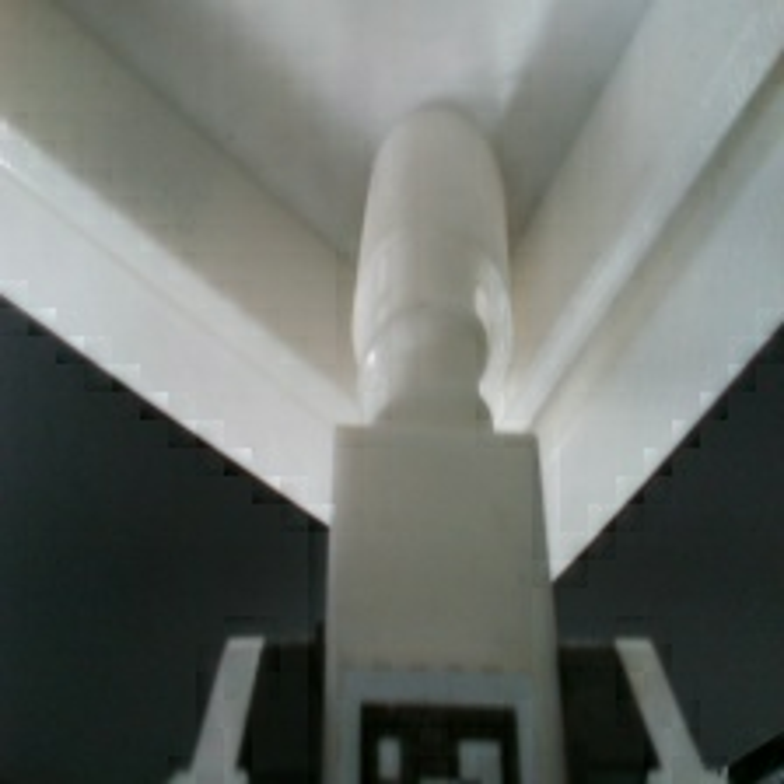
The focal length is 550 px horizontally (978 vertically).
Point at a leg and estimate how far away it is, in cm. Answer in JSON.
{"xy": [439, 334], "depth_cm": 8.4}
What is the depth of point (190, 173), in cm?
11.9
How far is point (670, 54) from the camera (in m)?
0.101
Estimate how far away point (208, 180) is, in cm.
12.1
